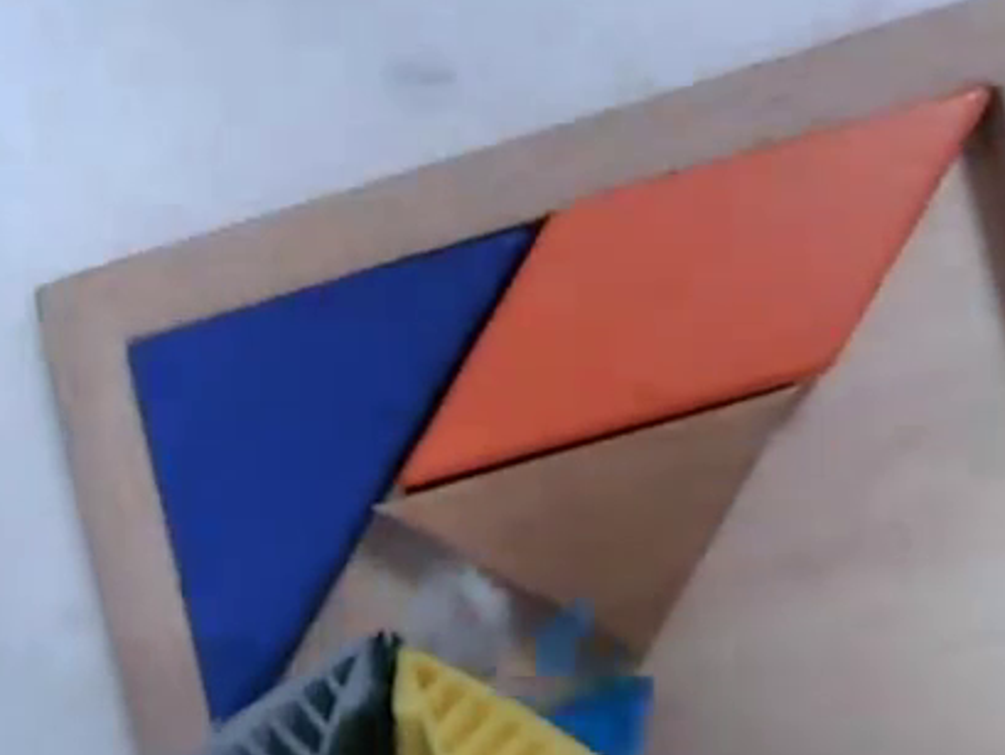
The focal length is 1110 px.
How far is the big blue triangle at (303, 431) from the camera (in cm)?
13.1
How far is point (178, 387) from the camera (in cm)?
12.9
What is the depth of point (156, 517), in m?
0.128
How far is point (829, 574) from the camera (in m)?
0.126
